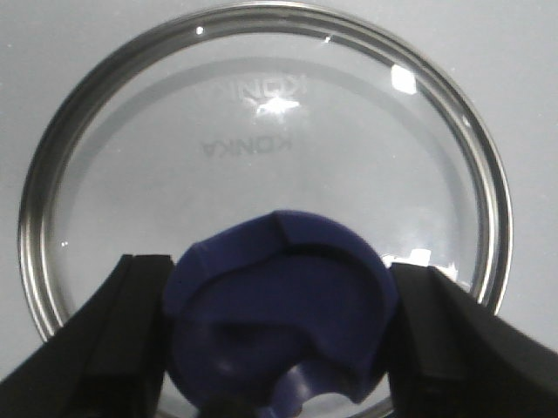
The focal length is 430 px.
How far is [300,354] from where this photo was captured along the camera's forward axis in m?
0.091

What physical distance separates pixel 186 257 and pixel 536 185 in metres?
0.146

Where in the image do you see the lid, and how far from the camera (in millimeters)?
(261, 131), 162 millimeters

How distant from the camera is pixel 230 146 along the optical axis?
162 millimetres

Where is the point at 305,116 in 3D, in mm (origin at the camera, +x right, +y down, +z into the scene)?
(10, -28, 162)

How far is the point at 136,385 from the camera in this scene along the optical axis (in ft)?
0.244

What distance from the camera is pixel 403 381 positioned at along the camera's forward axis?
0.085 metres

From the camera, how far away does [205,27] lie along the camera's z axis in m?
0.155

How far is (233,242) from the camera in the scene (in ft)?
0.293

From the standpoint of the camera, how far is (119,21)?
6.08 inches

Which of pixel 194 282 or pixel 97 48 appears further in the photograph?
pixel 97 48

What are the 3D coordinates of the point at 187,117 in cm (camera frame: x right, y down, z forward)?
(-3.4, -2.7, 16.0)

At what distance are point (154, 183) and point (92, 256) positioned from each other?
0.037 metres

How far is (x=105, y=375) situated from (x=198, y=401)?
0.086 feet

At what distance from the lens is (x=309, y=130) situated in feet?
0.534

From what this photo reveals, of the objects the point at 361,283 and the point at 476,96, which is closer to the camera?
the point at 361,283

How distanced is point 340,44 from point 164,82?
6.6 centimetres

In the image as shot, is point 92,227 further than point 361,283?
Yes
